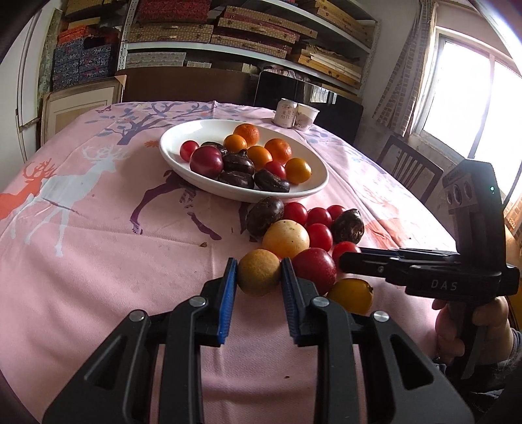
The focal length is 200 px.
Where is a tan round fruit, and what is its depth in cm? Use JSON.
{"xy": [260, 267], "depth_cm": 11.3}
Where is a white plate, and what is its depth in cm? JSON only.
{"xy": [205, 130], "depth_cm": 33.9}
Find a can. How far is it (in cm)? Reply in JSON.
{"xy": [287, 108], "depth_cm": 55.5}
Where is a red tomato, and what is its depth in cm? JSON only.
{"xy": [319, 234], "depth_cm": 18.7}
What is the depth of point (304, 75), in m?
1.302
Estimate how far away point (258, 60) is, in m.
1.133
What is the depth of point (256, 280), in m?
0.110
